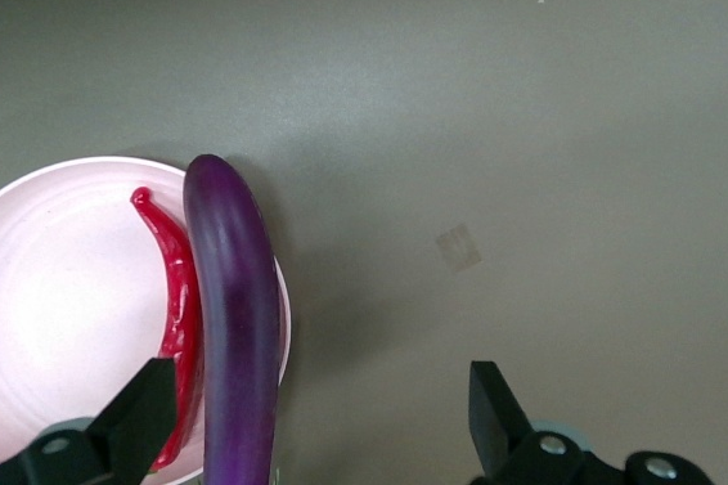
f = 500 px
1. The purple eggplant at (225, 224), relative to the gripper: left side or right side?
left
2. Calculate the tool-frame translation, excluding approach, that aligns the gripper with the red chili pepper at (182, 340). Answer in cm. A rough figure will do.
9 cm left, 4 cm down
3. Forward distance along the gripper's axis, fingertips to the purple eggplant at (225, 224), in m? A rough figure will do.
0.09 m
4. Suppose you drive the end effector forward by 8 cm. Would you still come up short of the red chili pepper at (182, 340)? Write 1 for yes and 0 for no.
1
